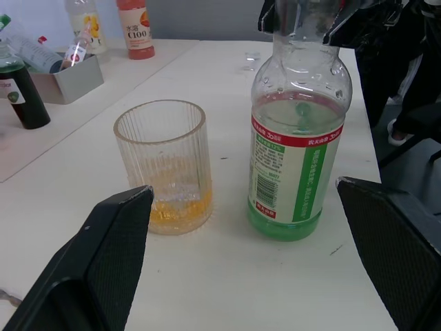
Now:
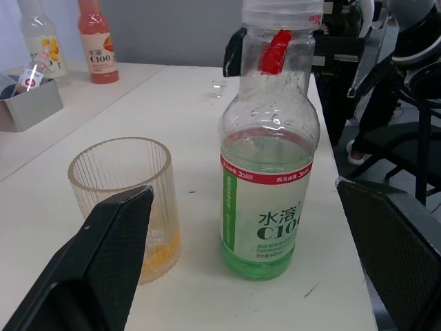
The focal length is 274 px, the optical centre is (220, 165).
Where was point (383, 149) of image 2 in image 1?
[428, 127]
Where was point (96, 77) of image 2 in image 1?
[133, 53]
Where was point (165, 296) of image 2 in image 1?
[198, 250]
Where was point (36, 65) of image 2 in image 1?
[79, 41]
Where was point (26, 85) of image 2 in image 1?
[71, 60]
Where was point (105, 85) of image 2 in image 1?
[142, 60]
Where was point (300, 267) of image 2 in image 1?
[326, 231]
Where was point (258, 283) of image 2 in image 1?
[284, 243]
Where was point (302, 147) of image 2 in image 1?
[332, 110]
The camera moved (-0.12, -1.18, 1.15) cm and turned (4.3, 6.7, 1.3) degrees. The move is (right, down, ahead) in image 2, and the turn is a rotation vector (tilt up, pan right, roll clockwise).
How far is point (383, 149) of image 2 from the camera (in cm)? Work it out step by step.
In image 1: (428, 127)
Lens distortion: too large to triangulate
Depth by eye ≈ 111.1 cm
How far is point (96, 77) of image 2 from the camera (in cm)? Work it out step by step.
In image 1: (133, 53)
Lens distortion: small
Without the rotation = (133, 53) rotated by (-4.3, -6.7, -1.3) degrees = (97, 74)
Disparity in y = 74 − 77 = -3 px, too small to triangulate
Depth by eye ≈ 60.5 cm
